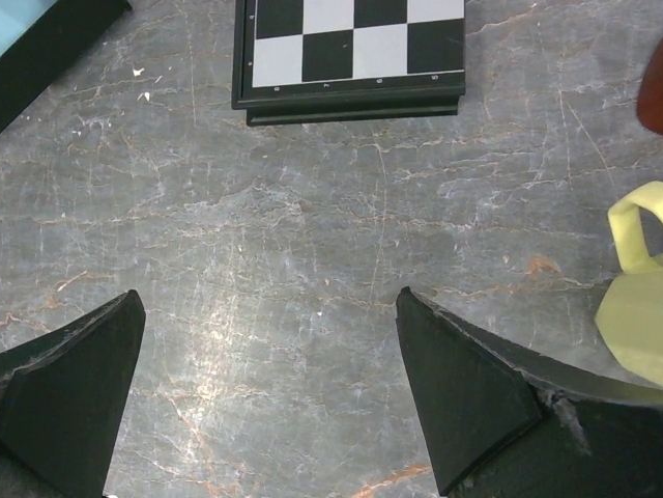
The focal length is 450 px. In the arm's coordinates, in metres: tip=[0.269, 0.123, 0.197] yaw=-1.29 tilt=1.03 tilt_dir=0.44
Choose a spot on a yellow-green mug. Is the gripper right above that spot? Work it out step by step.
Yellow-green mug: at (655, 315)
Going straight down, the gripper lands at: (336, 303)
Gap right in the image ≈ 0.155 m
Gap up in the image ≈ -0.007 m
Image right, in the arm's axes = (cos(yaw), sin(yaw)) = (cos(-1.29), sin(-1.29)) = (0.277, -0.961)
Image up, in the arm's axes = (-sin(yaw), cos(yaw)) = (0.961, 0.277)
Move = gap right × image right + gap up × image up = 0.155 × (0.277, -0.961) + (-0.007) × (0.961, 0.277) = (0.036, -0.151) m
New position = tip + move = (0.269, 0.123) + (0.036, -0.151) = (0.305, -0.028) m
Distance to move = √(0.036² + (-0.151)²) = 0.155 m
Lined up (within 0.02 m)? 0.155 ≥ 0.02, so no
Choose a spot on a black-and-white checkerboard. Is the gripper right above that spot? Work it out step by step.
Black-and-white checkerboard: at (325, 40)
Going straight down, the gripper lands at: (336, 303)
Gap right in the image ≈ 0.001 m
Gap up in the image ≈ 0.180 m
Image right, in the arm's axes = (cos(yaw), sin(yaw)) = (cos(-1.29), sin(-1.29)) = (0.277, -0.961)
Image up, in the arm's axes = (-sin(yaw), cos(yaw)) = (0.961, 0.277)
Move = gap right × image right + gap up × image up = 0.001 × (0.277, -0.961) + 0.180 × (0.961, 0.277) = (0.173, 0.049) m
New position = tip + move = (0.269, 0.123) + (0.173, 0.049) = (0.442, 0.172) m
Distance to move = √(0.173² + 0.049²) = 0.180 m
Lined up (within 0.02 m)? 0.180 ≥ 0.02, so no
